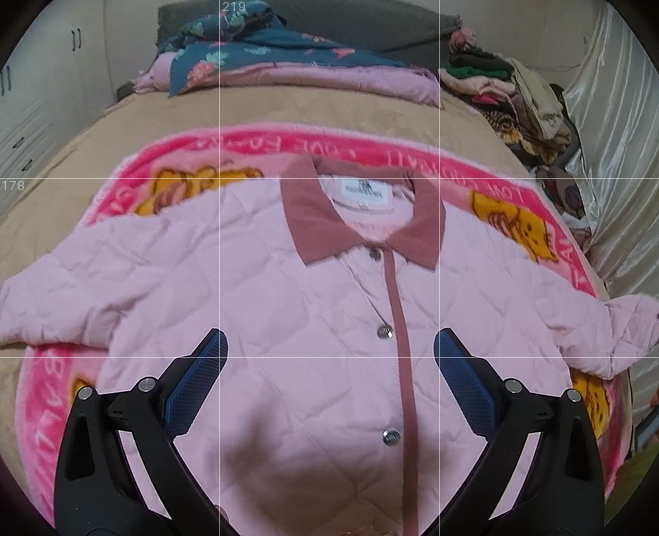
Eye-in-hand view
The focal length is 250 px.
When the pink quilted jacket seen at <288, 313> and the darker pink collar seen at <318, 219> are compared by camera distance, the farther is the darker pink collar.
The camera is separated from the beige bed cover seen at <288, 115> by 0.627m.
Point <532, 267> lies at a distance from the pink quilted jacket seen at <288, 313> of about 0.361m.
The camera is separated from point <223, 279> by 0.240m.
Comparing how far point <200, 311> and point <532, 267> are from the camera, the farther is point <532, 267>.
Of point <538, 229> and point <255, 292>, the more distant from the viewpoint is point <538, 229>.
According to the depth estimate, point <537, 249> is 0.378m from the camera.
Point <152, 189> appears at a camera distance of 0.351m.
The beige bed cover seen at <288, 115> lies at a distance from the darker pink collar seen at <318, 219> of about 0.500m.
